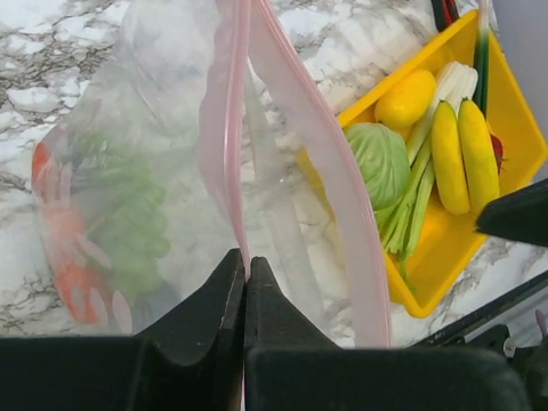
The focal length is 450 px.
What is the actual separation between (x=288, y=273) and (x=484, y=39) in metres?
0.432

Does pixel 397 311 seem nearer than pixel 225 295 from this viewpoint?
No

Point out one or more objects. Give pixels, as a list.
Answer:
- pale pink zipper (226, 103)

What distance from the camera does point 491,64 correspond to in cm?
64.4

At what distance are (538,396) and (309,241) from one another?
30.8 cm

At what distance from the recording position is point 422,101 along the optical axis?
0.548m

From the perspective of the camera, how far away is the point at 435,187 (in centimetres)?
62.7

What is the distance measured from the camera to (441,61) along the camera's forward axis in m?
0.616

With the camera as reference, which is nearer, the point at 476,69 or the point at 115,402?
the point at 115,402

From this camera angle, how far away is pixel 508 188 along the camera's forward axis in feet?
2.091

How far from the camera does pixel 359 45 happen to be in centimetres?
58.7

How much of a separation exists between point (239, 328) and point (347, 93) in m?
0.515

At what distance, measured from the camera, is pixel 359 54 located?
58.5 cm

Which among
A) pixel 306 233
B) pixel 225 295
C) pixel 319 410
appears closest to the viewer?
pixel 319 410

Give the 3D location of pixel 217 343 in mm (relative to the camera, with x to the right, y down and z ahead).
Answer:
(-10, 24, 76)

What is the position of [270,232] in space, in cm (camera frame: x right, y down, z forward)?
(-0.5, 3.0, 49.2)

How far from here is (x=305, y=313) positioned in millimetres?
504

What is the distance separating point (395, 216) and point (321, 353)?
55.3 centimetres
